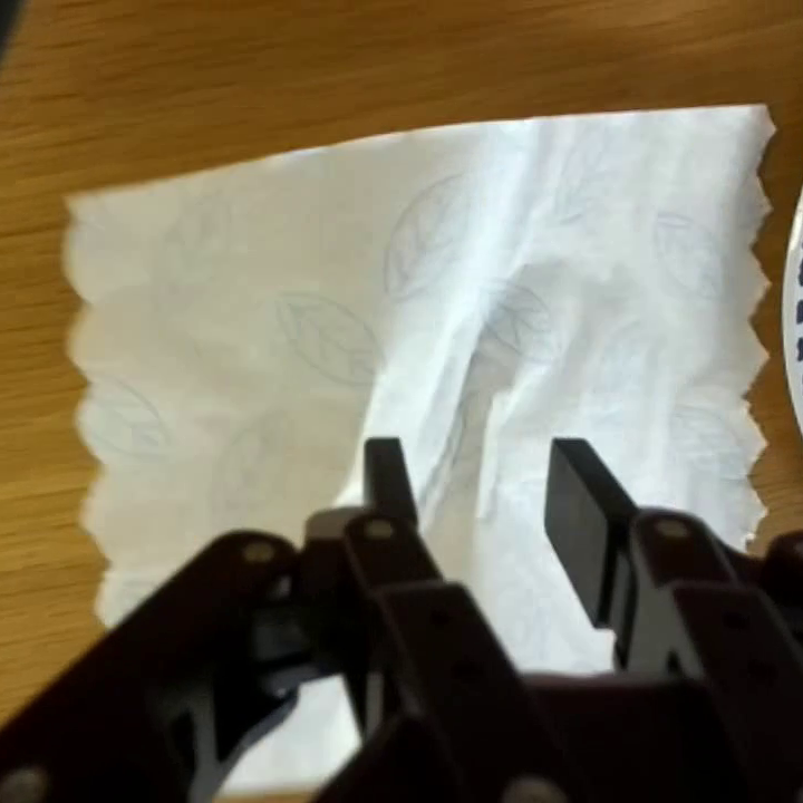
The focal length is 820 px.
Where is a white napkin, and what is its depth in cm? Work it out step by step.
Pixel: (465, 288)
Opposite edges: (77, 425), (749, 384)
Size in the image = sqrt((749 - 77)^2 + (425 - 384)^2) = 673 px
Actual size: about 23.9 cm
Depth = focal length * actual size / size in the image = 820 * 23.9 / 673 = 29.1 cm
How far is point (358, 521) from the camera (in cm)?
13.0
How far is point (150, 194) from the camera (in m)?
0.271
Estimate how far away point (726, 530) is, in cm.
30.3
